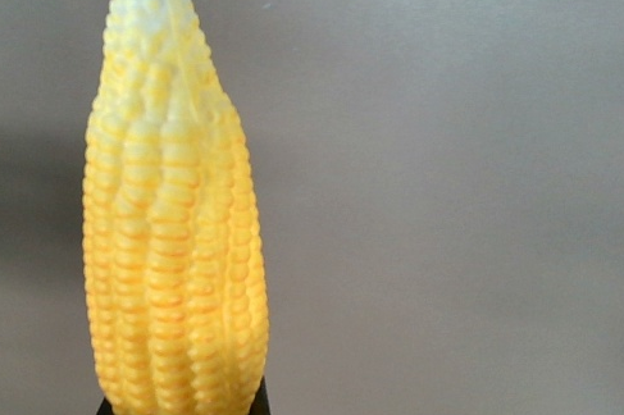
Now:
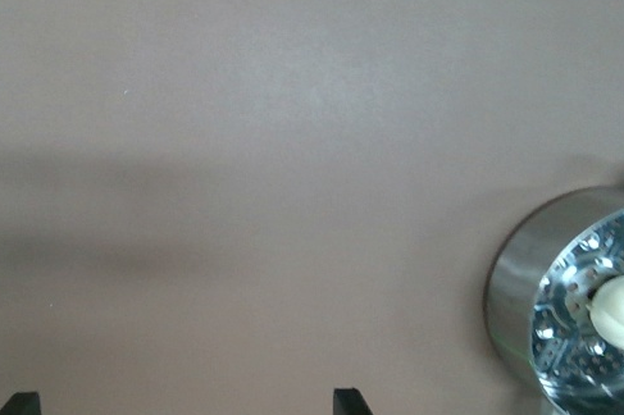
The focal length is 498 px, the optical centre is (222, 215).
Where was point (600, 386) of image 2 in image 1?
out of view
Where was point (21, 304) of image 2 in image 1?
hidden
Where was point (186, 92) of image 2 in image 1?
[365, 14]
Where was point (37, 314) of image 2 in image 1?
hidden
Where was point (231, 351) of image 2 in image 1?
[367, 367]
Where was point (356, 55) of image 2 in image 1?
out of view
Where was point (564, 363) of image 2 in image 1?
out of view
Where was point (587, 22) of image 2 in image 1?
out of view
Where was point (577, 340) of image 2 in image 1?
out of view
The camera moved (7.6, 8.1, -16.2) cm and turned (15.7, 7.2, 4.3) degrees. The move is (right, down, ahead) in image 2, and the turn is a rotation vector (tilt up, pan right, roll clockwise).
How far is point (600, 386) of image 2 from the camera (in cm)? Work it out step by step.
In image 1: out of view, so can't triangulate
Depth by eye ≈ 54.6 cm
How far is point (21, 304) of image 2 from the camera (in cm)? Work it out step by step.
In image 1: hidden, so can't triangulate
Depth by eye ≈ 53.2 cm
